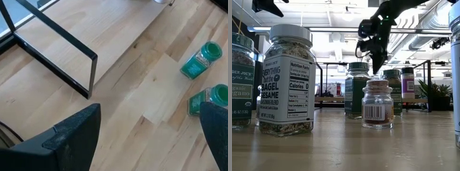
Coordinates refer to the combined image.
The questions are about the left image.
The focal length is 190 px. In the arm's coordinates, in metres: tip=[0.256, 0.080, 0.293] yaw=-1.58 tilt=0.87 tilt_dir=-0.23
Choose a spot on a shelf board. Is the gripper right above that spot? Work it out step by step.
Shelf board: pixel (111, 34)
Going straight down, the gripper lands at: (98, 159)
Gap right in the image ≈ 0.006 m
Gap up in the image ≈ 0.262 m
Image right, in the arm's axes = (cos(yaw), sin(yaw)) = (cos(-1.58), sin(-1.58)) = (-0.009, -1.000)
Image up, in the arm's axes = (-sin(yaw), cos(yaw)) = (1.000, -0.009)
Move = gap right * image right + gap up * image up = 0.006 * (-0.009, -1.000) + 0.262 * (1.000, -0.009) = (0.262, -0.008) m
Target = tip + move = (0.256, 0.080) + (0.262, -0.008) = (0.518, 0.072) m
Distance to move = sqrt(0.262^2 + (-0.008)^2) = 0.262 m
Lined up (within 0.02 m)? 0.262 >= 0.02, so no
